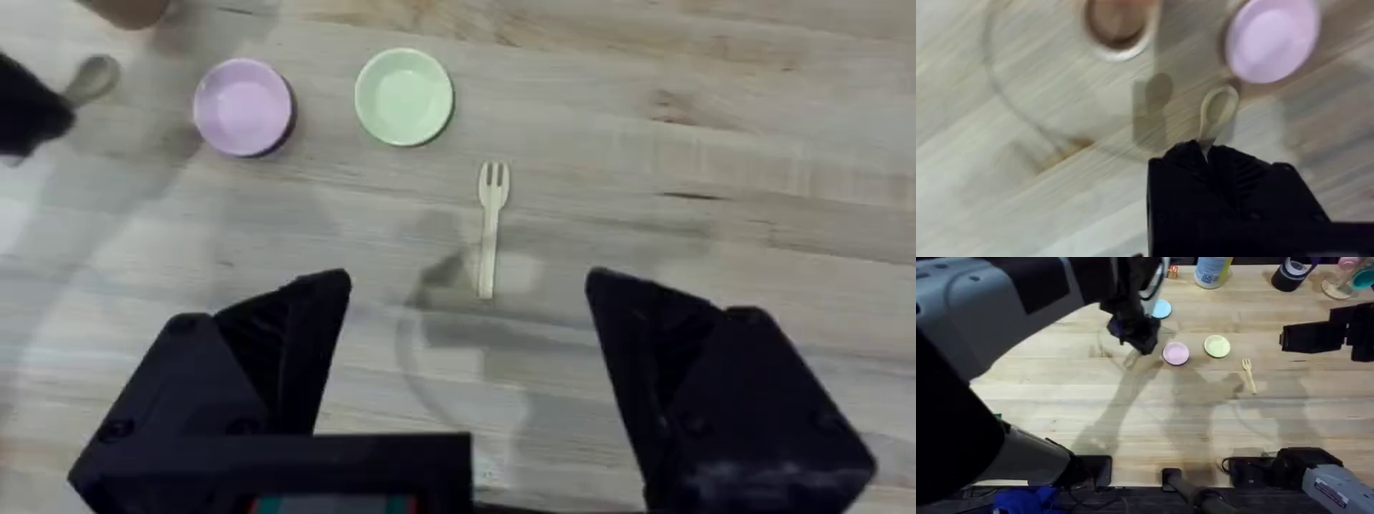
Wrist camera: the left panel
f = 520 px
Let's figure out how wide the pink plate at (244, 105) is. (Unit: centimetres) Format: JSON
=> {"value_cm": 8.5}
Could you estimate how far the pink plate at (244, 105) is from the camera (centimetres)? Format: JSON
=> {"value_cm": 43.0}
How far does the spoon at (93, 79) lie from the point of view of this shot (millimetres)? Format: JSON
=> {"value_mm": 436}
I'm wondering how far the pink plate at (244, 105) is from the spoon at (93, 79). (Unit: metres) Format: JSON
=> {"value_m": 0.132}
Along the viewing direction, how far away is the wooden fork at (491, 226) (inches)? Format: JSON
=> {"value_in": 16.9}
